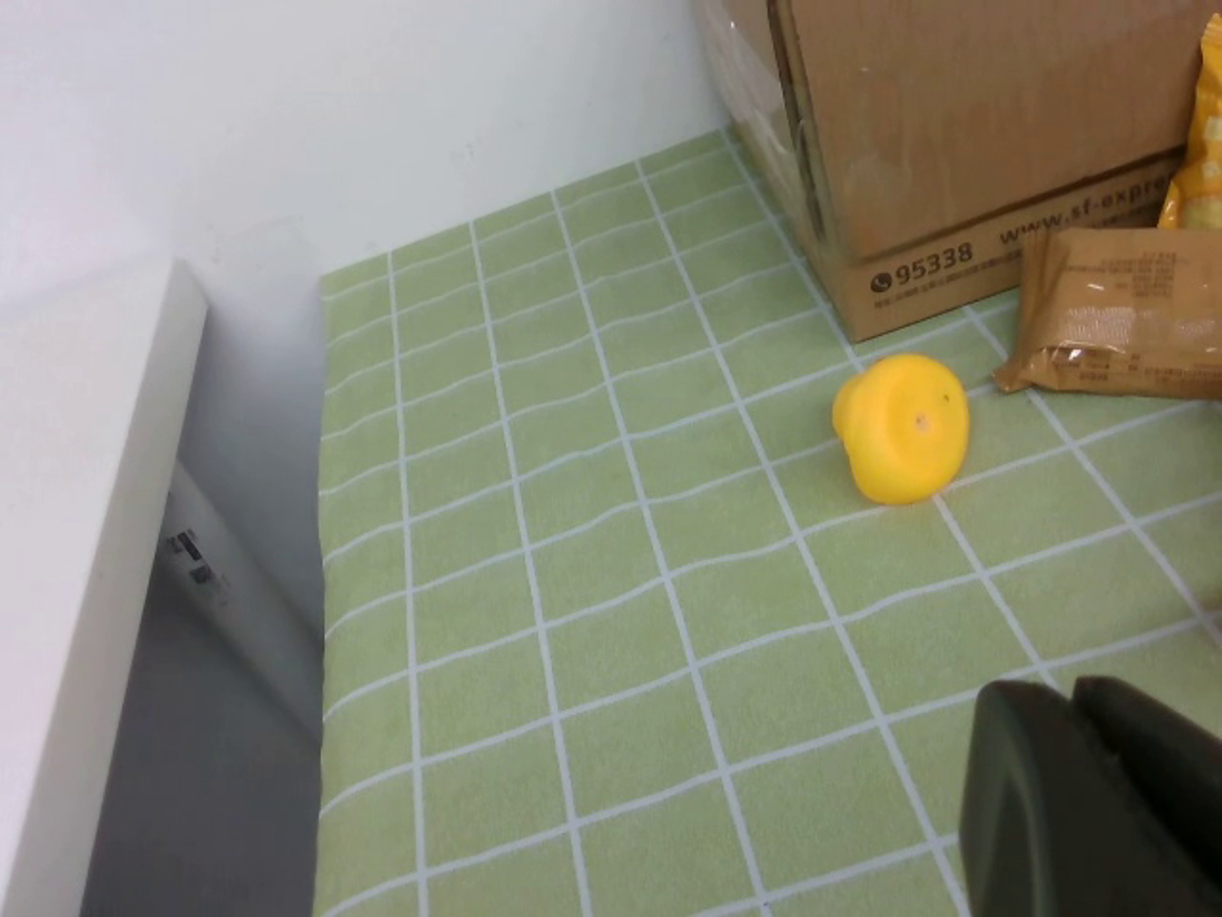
**Quick one: is the yellow toy located at x=902, y=426 under 2 cm wide?
A: No B: Yes**
A

**What distance separates the brown packet located at x=1127, y=316 from the camera?
A: 39.1 cm B: 19.8 cm**
A

**How far is the yellow toy located at x=902, y=426 to the brown packet located at x=1127, y=316?
A: 8.7 cm B: 15.7 cm**
A

